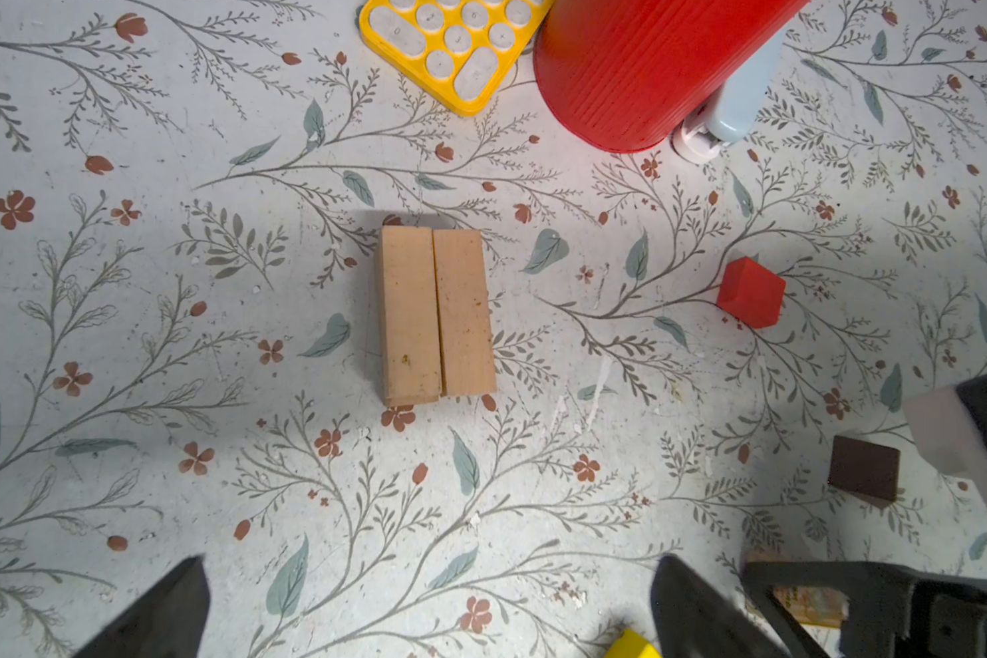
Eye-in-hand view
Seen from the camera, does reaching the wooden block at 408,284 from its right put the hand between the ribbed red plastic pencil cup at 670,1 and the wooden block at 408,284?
Yes.

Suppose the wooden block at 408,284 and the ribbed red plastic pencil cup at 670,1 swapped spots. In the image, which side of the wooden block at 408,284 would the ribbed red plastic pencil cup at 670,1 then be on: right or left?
Left.

